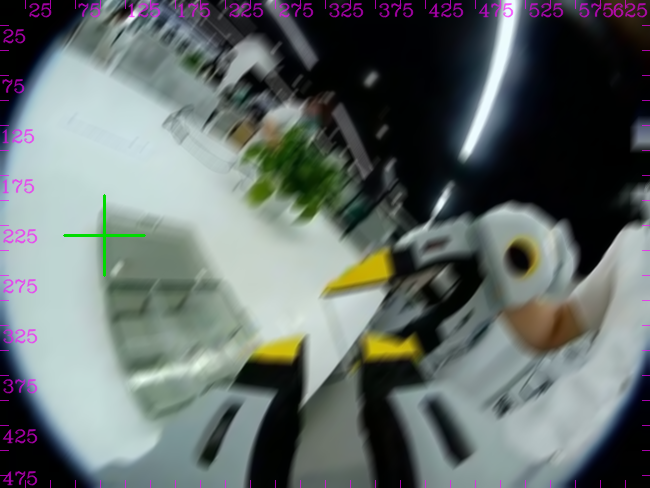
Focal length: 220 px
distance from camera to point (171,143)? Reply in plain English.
In this image, the depth of point (171,143) is roughly 0.447 m.
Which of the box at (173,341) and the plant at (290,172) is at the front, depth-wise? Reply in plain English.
Of the two, the box at (173,341) and the plant at (290,172), the one nearest the camera is the box.
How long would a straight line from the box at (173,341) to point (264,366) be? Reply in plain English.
The Euclidean distance from the box at (173,341) to point (264,366) measures 0.118 m.
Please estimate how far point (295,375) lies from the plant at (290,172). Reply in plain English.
Point (295,375) and the plant at (290,172) sit about 0.613 m from each other.
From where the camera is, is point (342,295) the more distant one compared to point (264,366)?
yes
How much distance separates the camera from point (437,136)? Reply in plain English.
In this image, the depth of point (437,136) is roughly 3.001 m.
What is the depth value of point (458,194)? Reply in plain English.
The camera sees point (458,194) at a depth of 3.711 m.
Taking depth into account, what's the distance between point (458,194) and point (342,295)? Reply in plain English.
The distance separating point (458,194) and point (342,295) is roughly 4.105 m.
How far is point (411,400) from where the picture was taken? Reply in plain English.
Point (411,400) is at a depth of 0.053 m.
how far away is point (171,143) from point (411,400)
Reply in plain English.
Straight-line distance, point (411,400) to point (171,143): 0.715 m.
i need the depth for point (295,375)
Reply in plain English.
Measured from the camera, point (295,375) is 0.072 m away.
